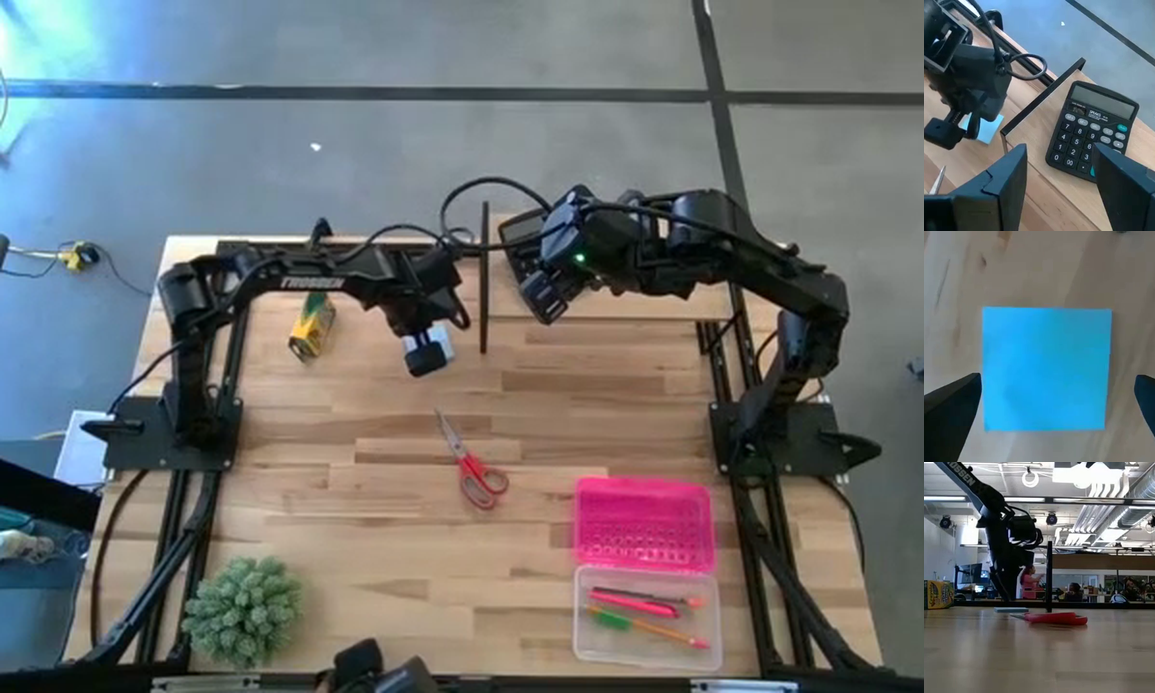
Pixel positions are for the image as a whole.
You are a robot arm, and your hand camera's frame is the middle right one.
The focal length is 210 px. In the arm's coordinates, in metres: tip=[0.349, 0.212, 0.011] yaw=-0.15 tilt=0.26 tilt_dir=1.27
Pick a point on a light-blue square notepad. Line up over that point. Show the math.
Light-blue square notepad: pixel (1046, 368)
Going straight down, the gripper lands at: (1059, 376)
Error right in the picture ≈ -0.008 m
Error up in the picture ≈ 0.005 m
Picture right, in the arm's axes = (cos(yaw), sin(yaw)) = (cos(-0.15), sin(-0.15)) = (0.989, -0.149)
Picture up, in the arm's axes = (-sin(yaw), cos(yaw)) = (0.149, 0.989)
Move = error right · picture right + error up · picture up = -0.008 · (0.989, -0.149) + 0.005 · (0.149, 0.989) = (-0.007, 0.006) m
Target = tip + move = (0.349, 0.212) + (-0.007, 0.006) = (0.342, 0.218) m
Distance to move = √((-0.007)² + 0.006²) = 0.009 m
Already lined up (within 0.02 m)? 0.009 < 0.02, so yes
